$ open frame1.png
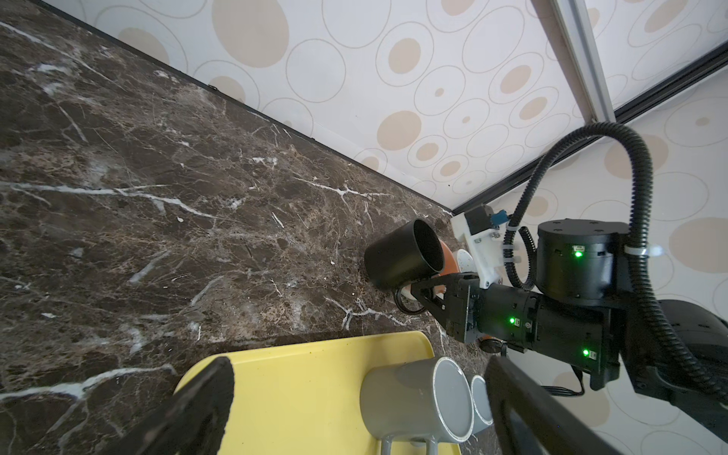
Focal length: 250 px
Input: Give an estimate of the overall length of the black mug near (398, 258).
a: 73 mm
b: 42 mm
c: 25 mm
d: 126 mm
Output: d
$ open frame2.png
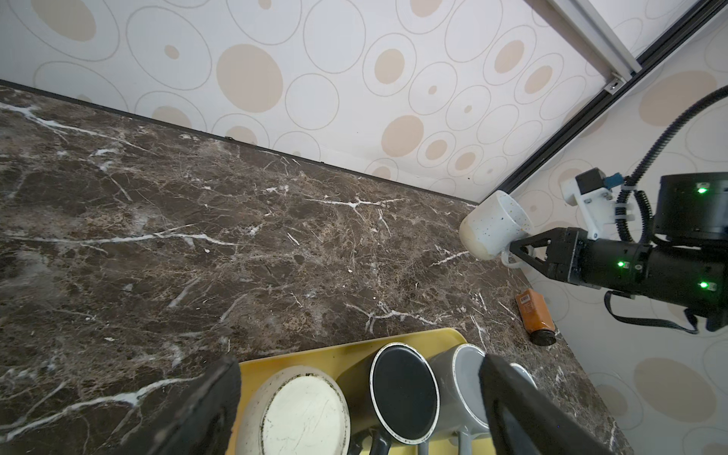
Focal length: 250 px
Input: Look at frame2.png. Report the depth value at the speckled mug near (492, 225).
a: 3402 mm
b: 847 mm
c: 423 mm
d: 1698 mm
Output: c
